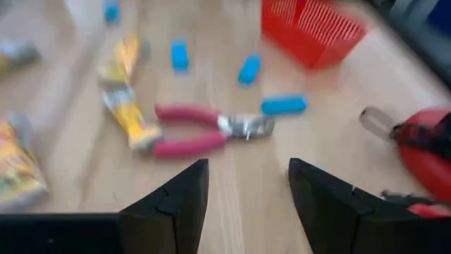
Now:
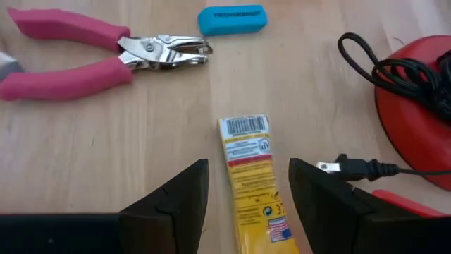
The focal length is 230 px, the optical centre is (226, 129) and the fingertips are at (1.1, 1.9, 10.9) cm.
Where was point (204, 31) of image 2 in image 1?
[266, 113]
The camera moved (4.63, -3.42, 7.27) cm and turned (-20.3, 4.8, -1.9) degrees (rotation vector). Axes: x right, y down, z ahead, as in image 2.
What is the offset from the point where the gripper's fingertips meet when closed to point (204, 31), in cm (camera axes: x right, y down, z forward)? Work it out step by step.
In image 1: (266, 113)
Lens distortion: small
With the camera's turn undone = (266, 113) rotated by (20.3, -4.8, 1.9) degrees = (251, 27)
Shift in x = 251 - 204 = 47 px
Pixels from centre = 251 - 226 = 25 px
Depth = (focal length × move right - pixels from centre × move ahead) / shift = (230 × 4.63 - 25 × 7.27) / 47 = (1064.9 - 181.75) / 47 = 883.15 / 47 = 18.8 cm
Right of the camera = (x - centre x) × depth / focal length = (204 - 226) × 18.8 / 230 = -1.8 cm
Down from the camera = (y - centre y) × depth / focal length = (31 - 129) × 18.8 / 230 = -8.0 cm
Offset = (right, down, depth) - fingertips = (-1.8, -8.0, 18.8) - (1.1, 1.9, 10.9) = (-2.9, -9.9, 7.9) cm
Between the fingers? no
